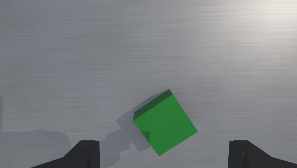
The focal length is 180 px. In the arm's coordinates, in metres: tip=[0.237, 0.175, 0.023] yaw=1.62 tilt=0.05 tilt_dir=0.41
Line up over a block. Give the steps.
Block: pixel (164, 123)
Where the gripper would land: (156, 116)
Offset right in the picture ~ 0.007 m
Offset up in the picture ~ -0.006 m
Picture right, in the arm's axes = (cos(yaw), sin(yaw)) = (cos(1.62), sin(1.62)) = (-0.049, 0.999)
Picture up, in the arm's axes = (-sin(yaw), cos(yaw)) = (-0.999, -0.049)
Move = offset right * picture right + offset up * picture up = 0.007 * (-0.049, 0.999) + (-0.006) * (-0.999, -0.049) = (0.006, 0.007) m
New position = tip + move = (0.237, 0.175) + (0.006, 0.007) = (0.243, 0.182) m
Length of the move = sqrt(0.006**2 + 0.007**2) = 0.009 m
Lined up to begin with (within 0.02 m)? 0.009 < 0.02, so yes
